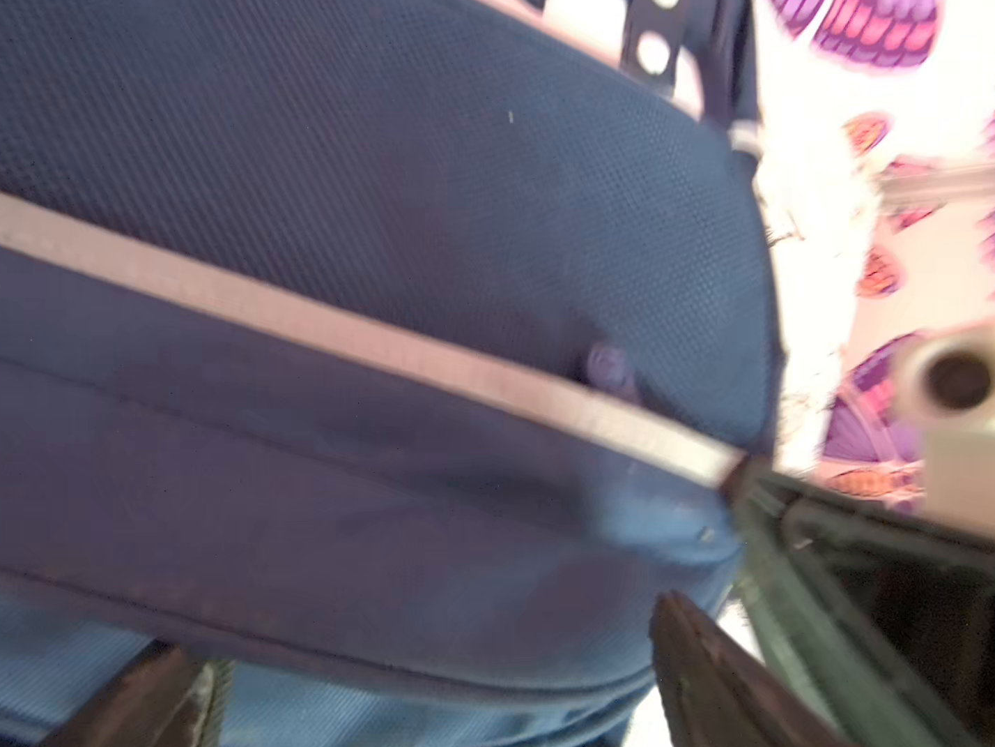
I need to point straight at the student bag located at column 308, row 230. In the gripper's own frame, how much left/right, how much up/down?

The sideways and vertical offset from the gripper's axis to the student bag located at column 308, row 230 is 2.9 cm to the left and 6.3 cm up.

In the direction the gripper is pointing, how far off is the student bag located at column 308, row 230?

Around 4.4 cm forward.

